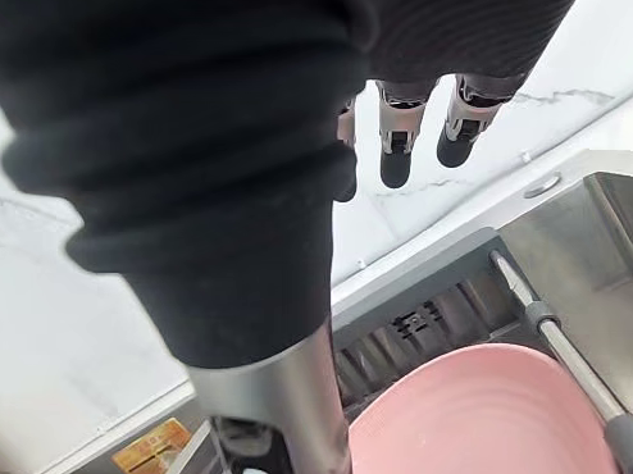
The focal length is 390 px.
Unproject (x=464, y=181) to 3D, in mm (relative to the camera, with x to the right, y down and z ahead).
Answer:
(157, -59, 415)

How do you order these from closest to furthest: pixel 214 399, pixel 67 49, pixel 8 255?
pixel 67 49 → pixel 214 399 → pixel 8 255

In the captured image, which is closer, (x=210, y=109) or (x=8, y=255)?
(x=210, y=109)

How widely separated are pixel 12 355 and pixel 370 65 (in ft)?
2.171

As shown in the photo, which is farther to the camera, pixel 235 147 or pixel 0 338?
pixel 0 338

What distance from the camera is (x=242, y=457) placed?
64 mm

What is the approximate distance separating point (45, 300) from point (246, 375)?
57.7 cm

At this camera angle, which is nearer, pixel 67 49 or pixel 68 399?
pixel 67 49

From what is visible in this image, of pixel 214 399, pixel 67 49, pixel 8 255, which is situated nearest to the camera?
pixel 67 49

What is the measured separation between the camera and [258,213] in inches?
1.99

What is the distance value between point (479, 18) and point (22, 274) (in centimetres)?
61.1

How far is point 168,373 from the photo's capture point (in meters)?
0.493

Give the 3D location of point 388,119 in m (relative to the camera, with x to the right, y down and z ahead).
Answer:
(0.029, -0.047, 0.160)

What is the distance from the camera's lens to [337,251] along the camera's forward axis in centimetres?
45.7

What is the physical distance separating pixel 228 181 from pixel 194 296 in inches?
0.67

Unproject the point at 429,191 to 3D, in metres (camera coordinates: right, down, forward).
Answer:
(0.123, -0.049, 0.425)

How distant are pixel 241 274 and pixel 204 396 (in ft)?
0.082

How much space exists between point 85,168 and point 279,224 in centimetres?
2.3

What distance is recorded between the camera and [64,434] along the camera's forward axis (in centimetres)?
55.0

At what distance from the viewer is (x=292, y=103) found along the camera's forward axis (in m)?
0.048

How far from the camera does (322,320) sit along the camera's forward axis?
63 mm

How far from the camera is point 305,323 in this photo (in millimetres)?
60

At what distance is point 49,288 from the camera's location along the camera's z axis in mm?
515
